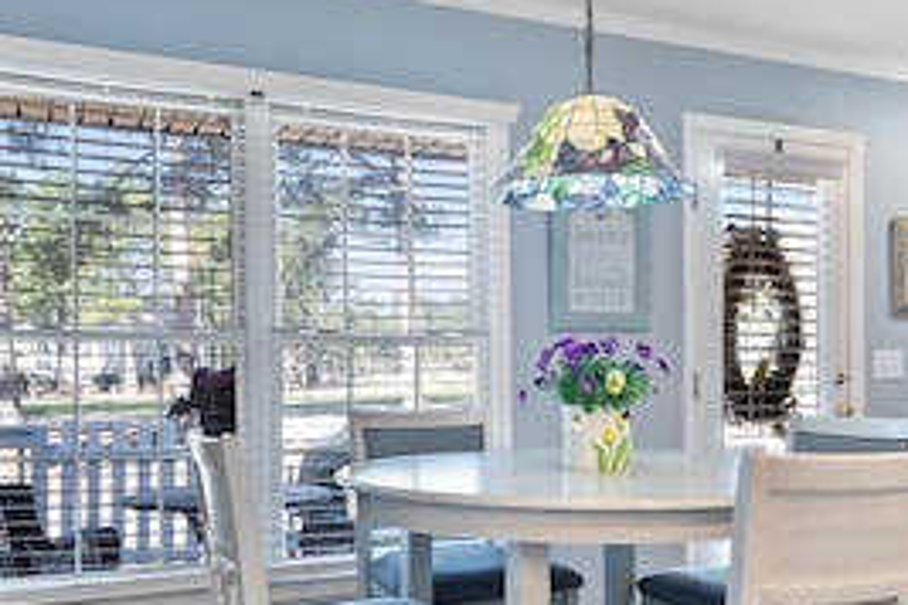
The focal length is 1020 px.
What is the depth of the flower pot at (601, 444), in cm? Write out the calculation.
Endpoints: (563, 440), (631, 440)
True span ≈ 15.4 cm
Apparent span = 631 − 563 = 68 px
Depth = focal length × true span ÷ apparent span = 1020 × 15.4 ÷ 68 = 231.0 cm
